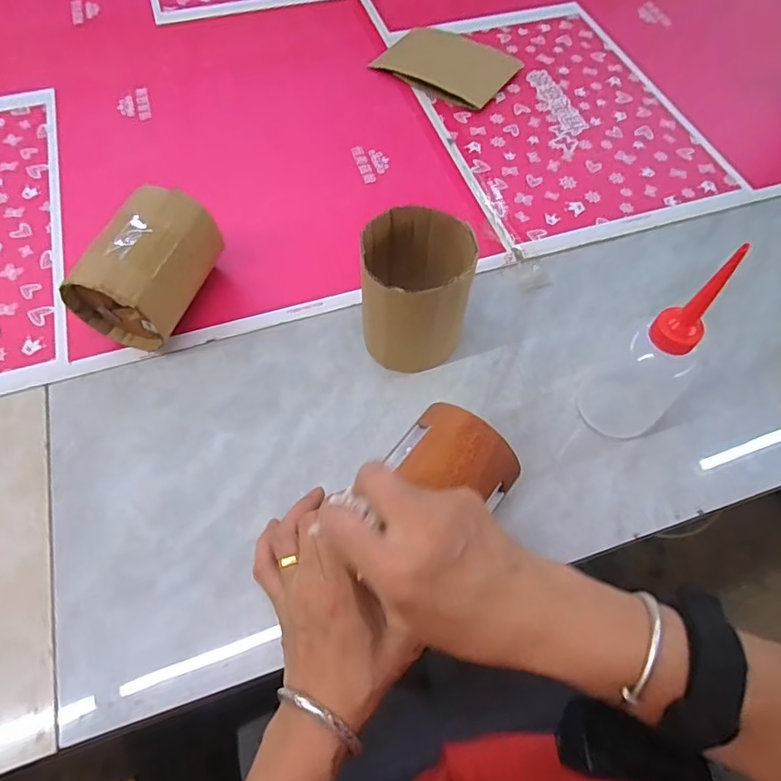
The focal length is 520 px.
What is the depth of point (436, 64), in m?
0.637
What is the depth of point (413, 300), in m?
0.377
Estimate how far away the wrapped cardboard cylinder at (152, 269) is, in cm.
44.7
